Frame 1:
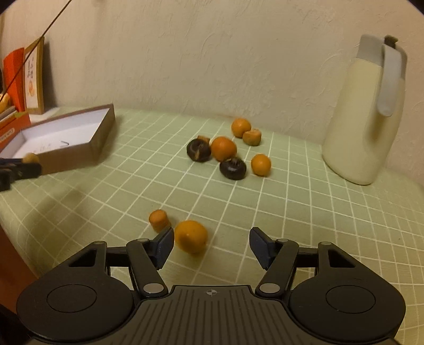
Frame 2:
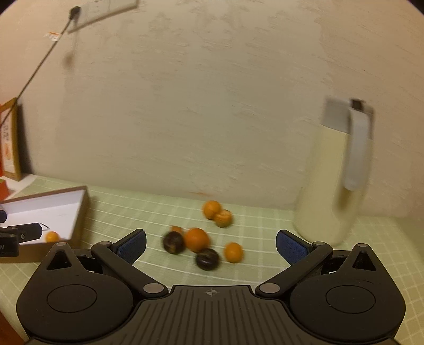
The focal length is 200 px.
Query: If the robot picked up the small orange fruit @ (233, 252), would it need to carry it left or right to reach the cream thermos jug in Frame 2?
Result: right
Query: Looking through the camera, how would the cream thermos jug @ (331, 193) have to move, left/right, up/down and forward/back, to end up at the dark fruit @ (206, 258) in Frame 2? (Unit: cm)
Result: left: 20.2 centimeters, down: 9.6 centimeters, forward: 0.6 centimeters
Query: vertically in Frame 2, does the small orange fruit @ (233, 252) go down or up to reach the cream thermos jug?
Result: up
